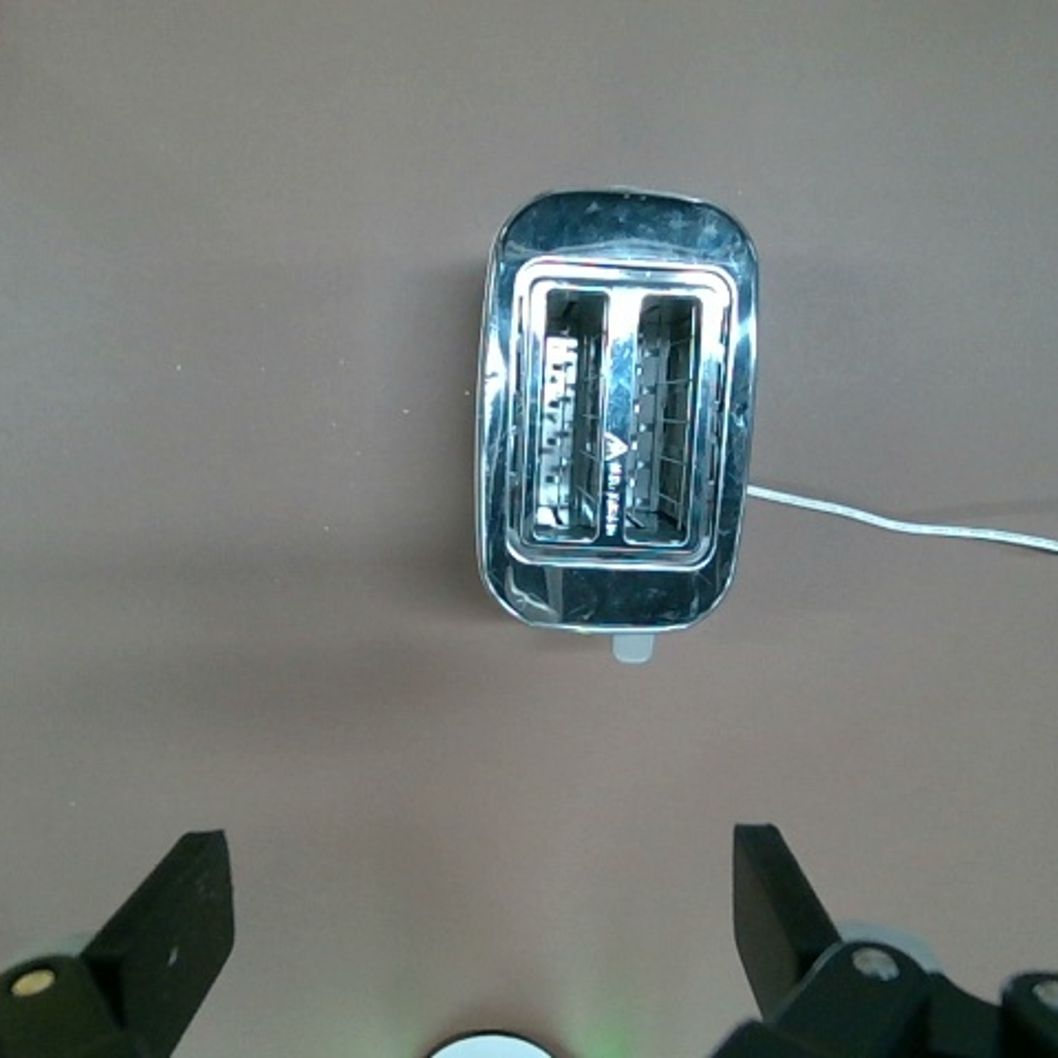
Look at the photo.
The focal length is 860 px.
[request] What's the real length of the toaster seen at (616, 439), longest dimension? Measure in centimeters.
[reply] 24
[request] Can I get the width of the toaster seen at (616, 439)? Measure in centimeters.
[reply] 16
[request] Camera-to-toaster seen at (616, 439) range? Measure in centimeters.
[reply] 48
